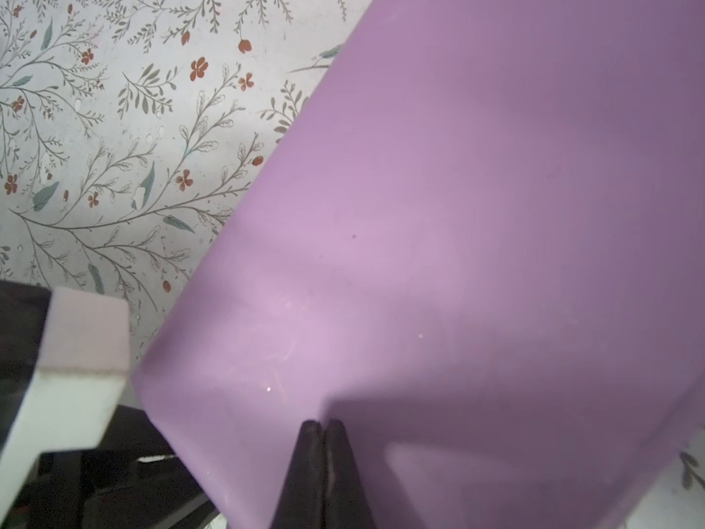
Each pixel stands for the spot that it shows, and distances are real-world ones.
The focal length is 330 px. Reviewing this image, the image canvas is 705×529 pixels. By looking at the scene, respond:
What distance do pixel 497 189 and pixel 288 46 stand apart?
7.22 inches

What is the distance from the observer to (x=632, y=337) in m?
0.082

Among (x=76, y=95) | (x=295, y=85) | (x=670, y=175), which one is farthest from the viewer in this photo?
(x=76, y=95)

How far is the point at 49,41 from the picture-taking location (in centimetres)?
27.7

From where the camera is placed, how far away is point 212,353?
107 mm

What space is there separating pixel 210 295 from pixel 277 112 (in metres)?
0.139

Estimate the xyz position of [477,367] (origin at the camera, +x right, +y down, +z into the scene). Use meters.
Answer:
(0.032, 0.025, 0.089)

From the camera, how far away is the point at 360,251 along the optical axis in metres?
0.099

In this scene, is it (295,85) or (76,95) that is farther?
(76,95)

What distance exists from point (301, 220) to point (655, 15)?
10.6 cm

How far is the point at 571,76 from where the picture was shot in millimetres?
91

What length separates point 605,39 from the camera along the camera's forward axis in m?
0.091

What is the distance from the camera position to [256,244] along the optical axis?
107mm

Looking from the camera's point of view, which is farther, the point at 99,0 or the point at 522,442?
the point at 99,0

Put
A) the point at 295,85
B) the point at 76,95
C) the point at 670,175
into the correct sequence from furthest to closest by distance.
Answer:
1. the point at 76,95
2. the point at 295,85
3. the point at 670,175

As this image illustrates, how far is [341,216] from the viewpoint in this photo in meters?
0.101

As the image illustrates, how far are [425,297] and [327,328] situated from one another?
0.098 ft

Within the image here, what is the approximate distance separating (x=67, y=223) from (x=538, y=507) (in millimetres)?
324

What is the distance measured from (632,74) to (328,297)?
9.6 cm

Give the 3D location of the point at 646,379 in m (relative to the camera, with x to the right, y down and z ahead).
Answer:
(0.065, 0.024, 0.080)

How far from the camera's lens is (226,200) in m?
0.206

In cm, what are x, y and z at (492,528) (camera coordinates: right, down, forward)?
(3.3, 5.9, 8.4)

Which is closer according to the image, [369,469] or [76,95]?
[369,469]
